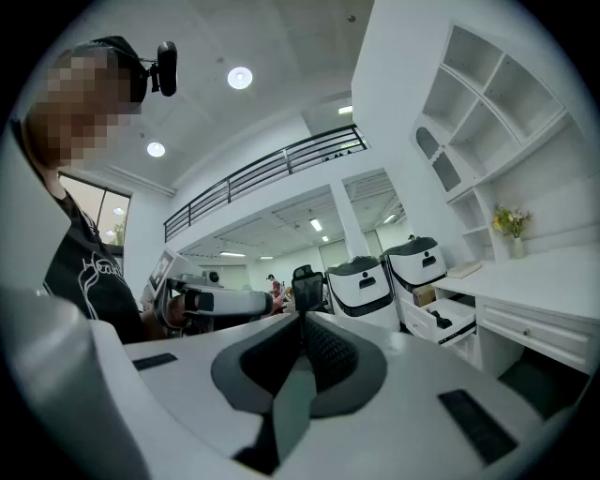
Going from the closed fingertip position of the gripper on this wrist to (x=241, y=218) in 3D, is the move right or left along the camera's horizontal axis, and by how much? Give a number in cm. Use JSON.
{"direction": "left", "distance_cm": 121.1}

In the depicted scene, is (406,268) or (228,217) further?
(228,217)

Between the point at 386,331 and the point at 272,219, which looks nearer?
the point at 386,331

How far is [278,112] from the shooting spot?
297.3cm

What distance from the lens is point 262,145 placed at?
320.3cm

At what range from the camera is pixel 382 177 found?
2.855 meters

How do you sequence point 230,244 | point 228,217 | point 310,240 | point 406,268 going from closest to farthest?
point 406,268 < point 228,217 < point 230,244 < point 310,240

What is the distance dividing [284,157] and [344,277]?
279.3cm

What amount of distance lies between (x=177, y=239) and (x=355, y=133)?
5.260 meters

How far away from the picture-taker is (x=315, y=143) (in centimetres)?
271.2

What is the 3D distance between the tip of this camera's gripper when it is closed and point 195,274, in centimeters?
17.7

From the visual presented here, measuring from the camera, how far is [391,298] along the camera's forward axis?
122.5cm

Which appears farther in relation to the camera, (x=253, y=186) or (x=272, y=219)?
(x=272, y=219)

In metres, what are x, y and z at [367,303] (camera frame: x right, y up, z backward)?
(0.613, -0.575, -1.176)

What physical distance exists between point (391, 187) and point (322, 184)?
2392 millimetres

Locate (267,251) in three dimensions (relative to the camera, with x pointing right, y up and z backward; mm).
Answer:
(-1315, -413, -5382)

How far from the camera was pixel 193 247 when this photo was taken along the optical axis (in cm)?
367.8

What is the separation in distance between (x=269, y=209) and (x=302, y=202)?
86.7cm

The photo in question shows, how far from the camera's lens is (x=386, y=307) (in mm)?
1176

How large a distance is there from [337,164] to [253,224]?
2.442m

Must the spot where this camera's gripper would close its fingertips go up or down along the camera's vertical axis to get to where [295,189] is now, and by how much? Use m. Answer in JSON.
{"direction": "up", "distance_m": 0.973}

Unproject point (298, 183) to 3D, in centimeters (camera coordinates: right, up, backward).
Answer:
(-5.4, 104.6, -244.7)

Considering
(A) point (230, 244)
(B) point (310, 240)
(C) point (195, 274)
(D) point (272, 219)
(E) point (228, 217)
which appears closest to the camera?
(C) point (195, 274)

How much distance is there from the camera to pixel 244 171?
3085mm

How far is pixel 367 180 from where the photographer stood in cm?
287.9

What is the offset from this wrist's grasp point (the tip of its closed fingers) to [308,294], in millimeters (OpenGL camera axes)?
(106, -672, -1727)

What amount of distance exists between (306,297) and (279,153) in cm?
300.6
